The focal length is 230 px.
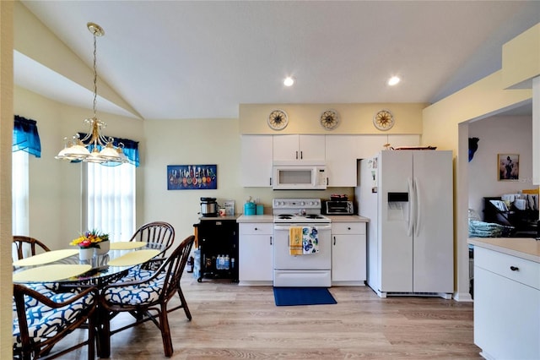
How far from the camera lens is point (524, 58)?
1.61 meters

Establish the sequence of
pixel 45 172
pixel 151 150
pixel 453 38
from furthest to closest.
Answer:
pixel 151 150
pixel 45 172
pixel 453 38

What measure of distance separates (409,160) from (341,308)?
1962mm

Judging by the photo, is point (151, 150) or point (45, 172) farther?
point (151, 150)

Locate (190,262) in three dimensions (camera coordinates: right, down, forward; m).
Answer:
(-1.32, 1.36, 3.78)

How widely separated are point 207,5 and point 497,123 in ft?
17.3

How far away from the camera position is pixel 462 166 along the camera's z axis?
2.87 m

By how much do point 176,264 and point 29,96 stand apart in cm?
286

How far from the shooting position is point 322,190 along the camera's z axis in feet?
12.4

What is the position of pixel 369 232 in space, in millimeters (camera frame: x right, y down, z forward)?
(1386, 731, 3164)

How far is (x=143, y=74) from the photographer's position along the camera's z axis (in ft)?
9.59

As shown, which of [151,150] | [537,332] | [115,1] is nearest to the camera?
[537,332]

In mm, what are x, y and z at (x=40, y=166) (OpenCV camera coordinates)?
(-2971, -170, 2961)

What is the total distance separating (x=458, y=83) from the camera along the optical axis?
3008mm

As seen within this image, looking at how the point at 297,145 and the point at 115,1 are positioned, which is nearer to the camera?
the point at 115,1

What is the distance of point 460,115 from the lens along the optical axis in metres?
2.80

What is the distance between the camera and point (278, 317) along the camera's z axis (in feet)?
8.01

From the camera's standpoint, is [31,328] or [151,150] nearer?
[31,328]

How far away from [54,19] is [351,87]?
3383 mm

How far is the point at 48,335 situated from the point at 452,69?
4645 millimetres

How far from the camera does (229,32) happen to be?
2.39 meters

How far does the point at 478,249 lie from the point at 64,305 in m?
3.07

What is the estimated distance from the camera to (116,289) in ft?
6.44
